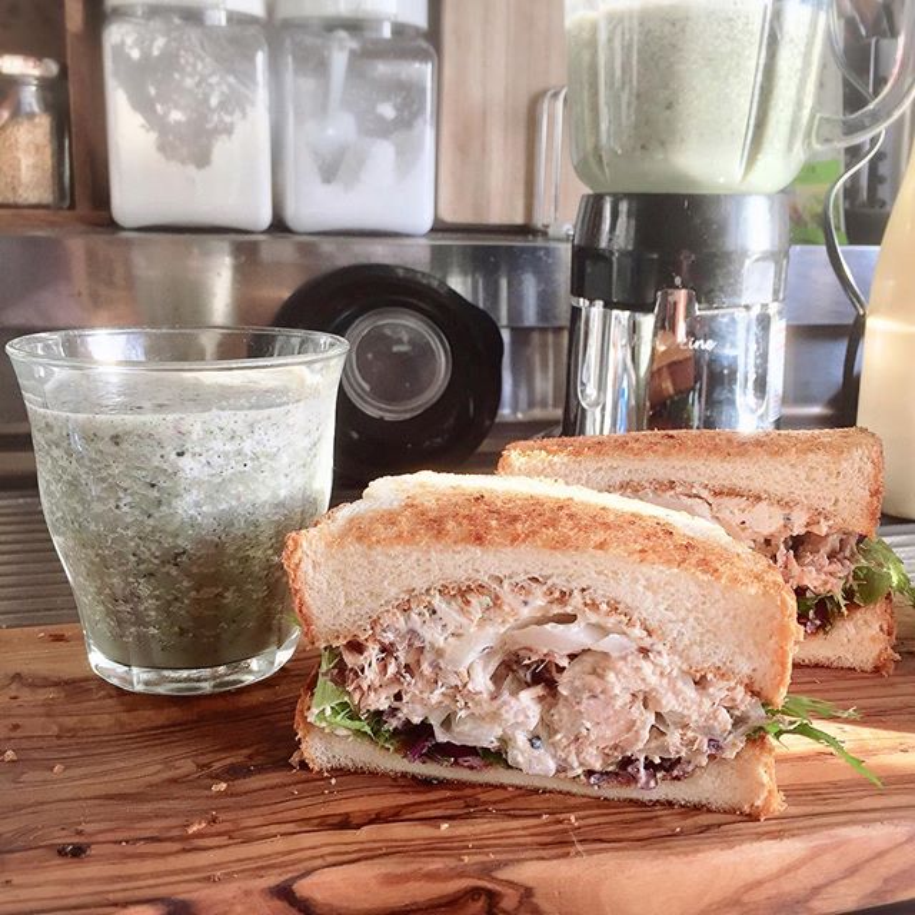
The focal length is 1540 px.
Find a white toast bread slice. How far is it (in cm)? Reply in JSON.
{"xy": [554, 551], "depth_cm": 35.4}
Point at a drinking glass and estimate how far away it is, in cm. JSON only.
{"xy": [182, 491], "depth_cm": 37.1}
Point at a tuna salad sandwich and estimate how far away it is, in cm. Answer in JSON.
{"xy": [545, 645], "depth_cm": 35.8}
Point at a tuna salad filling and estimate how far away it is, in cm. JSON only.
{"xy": [528, 686], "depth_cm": 36.1}
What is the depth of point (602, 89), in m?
0.481
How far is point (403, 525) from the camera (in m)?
0.367
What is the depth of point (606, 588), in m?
0.354
